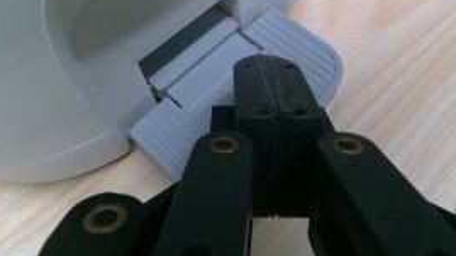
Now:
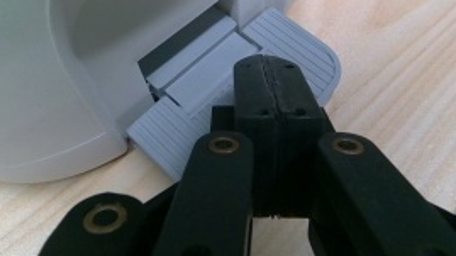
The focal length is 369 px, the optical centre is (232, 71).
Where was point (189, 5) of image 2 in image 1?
[188, 6]
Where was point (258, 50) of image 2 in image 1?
[259, 50]
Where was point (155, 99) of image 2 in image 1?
[157, 100]
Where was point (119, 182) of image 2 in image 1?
[121, 182]
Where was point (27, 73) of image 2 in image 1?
[26, 75]
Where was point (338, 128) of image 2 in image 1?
[338, 127]
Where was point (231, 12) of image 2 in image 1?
[232, 13]
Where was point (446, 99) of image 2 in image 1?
[451, 97]
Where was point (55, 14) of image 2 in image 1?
[51, 17]
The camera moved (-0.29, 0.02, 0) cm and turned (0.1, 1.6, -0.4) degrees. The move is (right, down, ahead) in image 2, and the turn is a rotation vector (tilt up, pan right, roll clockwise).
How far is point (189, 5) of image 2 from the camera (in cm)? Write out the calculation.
Match in image 1: (188, 6)
Lens distortion: small
Without the rotation = (188, 6) rotated by (-0.1, -1.6, 0.4) degrees = (178, 6)
Shift in x = 178 - 189 = -11 px
Pixels from centre = 178 - 232 = -54 px
Depth = (focal length · move right - pixels from centre · move ahead) / shift = (369 · (-0.29) - (-54) · 0) / (-11) = (-107.01 - 0) / (-11) = -107.01 / (-11) = 9.7 cm
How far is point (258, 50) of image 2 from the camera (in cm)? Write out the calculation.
Match in image 1: (259, 50)
Lens distortion: small
Without the rotation = (259, 50) rotated by (-0.1, -1.6, 0.4) degrees = (249, 51)
Shift in x = 249 - 258 = -9 px, too small to triangulate
Estimated depth ≈ 12.9 cm
